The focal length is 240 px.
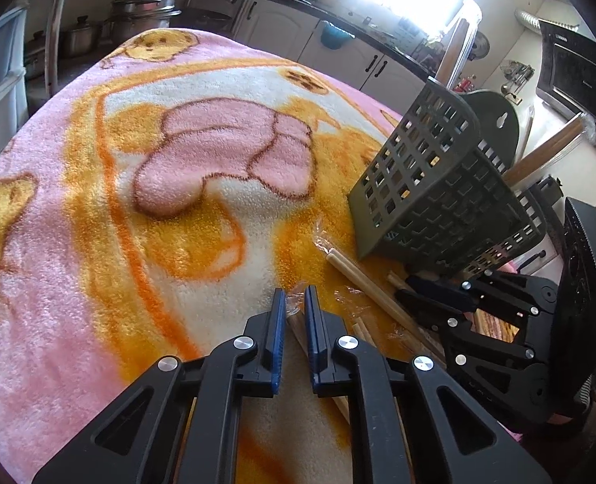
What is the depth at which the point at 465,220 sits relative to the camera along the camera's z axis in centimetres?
14.0

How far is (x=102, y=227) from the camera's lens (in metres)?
0.10

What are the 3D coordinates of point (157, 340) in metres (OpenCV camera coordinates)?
(-0.061, 0.043, 0.087)

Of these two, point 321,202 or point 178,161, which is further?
point 321,202

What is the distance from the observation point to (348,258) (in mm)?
159

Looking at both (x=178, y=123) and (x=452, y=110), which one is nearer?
(x=452, y=110)

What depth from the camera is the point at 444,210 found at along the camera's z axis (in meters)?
0.13

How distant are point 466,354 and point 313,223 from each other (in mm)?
130

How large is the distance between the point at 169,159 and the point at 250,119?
0.10 m

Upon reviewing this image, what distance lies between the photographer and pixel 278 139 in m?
0.20

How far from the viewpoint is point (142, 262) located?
10.2 centimetres

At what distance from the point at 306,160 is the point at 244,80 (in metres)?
0.16

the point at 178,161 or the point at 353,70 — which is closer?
the point at 178,161

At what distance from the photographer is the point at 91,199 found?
0.10 m

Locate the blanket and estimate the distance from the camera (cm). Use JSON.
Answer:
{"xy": [94, 209], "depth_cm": 9.9}

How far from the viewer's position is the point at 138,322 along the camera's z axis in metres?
0.09

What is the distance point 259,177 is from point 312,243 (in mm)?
59

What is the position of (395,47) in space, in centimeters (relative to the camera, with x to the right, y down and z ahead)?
(74.6, -144.4, 127.6)
